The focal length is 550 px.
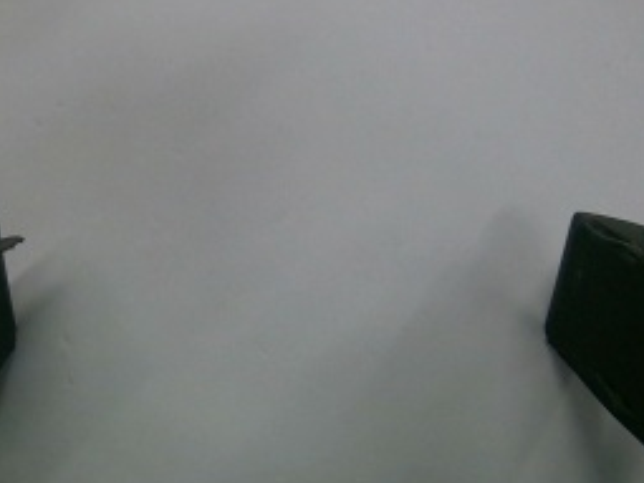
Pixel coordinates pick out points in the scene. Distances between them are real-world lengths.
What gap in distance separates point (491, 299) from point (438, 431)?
0.085 ft

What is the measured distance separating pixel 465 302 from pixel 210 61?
7.1 centimetres

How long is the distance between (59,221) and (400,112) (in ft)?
0.236

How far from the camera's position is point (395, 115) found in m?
0.117

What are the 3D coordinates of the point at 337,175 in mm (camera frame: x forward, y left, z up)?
(109, -3, 13)

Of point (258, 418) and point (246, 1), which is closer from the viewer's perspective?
point (258, 418)

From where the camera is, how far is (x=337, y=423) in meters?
0.091

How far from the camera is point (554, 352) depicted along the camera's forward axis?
102 millimetres

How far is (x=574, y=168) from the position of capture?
0.387 feet

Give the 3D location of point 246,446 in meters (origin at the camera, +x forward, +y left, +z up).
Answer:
(0.088, 0.012, -0.033)

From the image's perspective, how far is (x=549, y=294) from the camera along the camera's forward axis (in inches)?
4.19

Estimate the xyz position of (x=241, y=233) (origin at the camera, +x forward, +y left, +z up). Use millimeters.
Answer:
(102, 15, 1)

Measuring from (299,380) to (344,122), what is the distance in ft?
0.174

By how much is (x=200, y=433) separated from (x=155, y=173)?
1.94 inches

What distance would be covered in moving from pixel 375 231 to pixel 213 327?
0.116 feet

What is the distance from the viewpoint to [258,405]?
9.0cm

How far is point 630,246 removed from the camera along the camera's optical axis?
77 mm

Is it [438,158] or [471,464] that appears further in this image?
[438,158]

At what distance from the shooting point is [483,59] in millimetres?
126

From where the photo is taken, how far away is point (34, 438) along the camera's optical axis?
0.270 feet

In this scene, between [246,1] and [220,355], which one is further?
[246,1]
